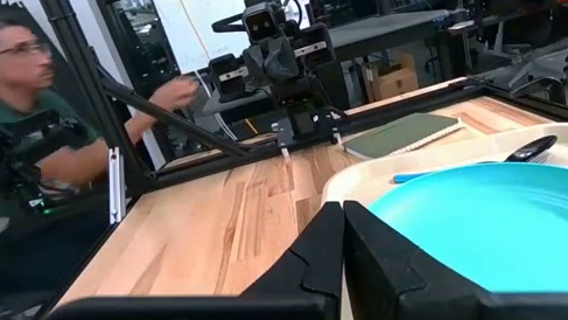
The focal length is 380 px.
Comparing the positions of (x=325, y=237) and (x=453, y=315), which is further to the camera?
(x=325, y=237)

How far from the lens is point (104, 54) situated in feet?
10.533

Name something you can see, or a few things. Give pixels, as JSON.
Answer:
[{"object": "person", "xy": [83, 165]}]

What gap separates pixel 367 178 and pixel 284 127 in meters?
0.315

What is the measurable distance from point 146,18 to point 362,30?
2819 millimetres

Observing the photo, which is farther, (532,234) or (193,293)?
(193,293)

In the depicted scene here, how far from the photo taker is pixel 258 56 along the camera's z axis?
572mm

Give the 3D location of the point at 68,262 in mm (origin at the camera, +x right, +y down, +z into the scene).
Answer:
(-367, 174, 672)

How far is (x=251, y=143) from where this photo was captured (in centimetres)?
88.8

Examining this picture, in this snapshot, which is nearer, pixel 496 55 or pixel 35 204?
pixel 35 204

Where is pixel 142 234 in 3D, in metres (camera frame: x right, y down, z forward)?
(-0.220, 0.116, 0.609)

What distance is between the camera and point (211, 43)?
3.010m

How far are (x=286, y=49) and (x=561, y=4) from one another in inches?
92.94

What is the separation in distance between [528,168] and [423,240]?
13.8cm

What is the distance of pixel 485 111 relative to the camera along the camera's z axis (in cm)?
64.2

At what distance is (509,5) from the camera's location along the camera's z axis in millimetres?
2073

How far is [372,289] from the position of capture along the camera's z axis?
7.3 cm

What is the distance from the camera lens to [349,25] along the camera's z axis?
5.086ft
